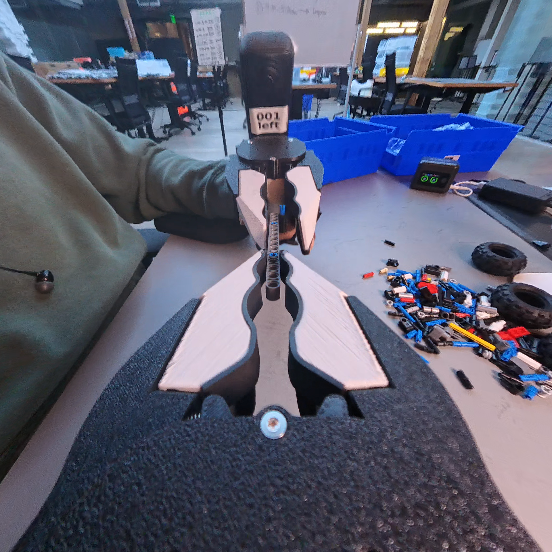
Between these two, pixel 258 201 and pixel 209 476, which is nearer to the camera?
pixel 209 476

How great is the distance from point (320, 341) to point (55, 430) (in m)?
0.236

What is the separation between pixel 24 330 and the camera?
0.615 feet

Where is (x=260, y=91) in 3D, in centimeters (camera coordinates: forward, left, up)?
(21.1, 1.4, 16.8)

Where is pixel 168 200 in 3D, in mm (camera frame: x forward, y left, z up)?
(372, 173, 122)

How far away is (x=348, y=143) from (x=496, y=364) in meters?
0.471

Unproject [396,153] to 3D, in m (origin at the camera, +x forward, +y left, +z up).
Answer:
(0.564, -0.294, 0.297)

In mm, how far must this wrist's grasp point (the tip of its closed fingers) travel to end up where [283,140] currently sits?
165

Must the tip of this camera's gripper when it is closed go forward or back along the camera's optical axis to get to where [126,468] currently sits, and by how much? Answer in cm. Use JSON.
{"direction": "back", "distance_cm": 10.8}

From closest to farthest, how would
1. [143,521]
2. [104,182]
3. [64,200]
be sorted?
[143,521] → [64,200] → [104,182]

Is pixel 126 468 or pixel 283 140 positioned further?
pixel 283 140

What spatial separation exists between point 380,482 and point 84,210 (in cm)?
36.5

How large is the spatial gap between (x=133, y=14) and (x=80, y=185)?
7.699 m

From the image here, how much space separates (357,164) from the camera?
560 mm

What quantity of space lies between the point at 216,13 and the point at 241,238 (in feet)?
7.873

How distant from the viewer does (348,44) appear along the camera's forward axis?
75.47 inches

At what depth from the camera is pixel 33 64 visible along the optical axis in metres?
2.444

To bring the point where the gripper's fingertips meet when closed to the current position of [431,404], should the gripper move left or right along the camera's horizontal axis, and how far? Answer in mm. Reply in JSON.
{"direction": "right", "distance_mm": 40}

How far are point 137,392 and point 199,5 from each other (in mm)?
7736

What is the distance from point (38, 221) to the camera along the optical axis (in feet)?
0.739

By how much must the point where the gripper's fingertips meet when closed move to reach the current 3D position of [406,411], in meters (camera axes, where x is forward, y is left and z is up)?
(-0.095, -0.033, -0.049)

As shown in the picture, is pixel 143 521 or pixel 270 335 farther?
pixel 270 335

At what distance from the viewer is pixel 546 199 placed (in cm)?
42.0

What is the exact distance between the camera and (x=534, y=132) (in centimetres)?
372.0

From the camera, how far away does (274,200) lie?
0.841 feet

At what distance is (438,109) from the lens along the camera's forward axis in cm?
433.0

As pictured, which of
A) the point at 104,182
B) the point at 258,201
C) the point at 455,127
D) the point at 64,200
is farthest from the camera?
the point at 455,127
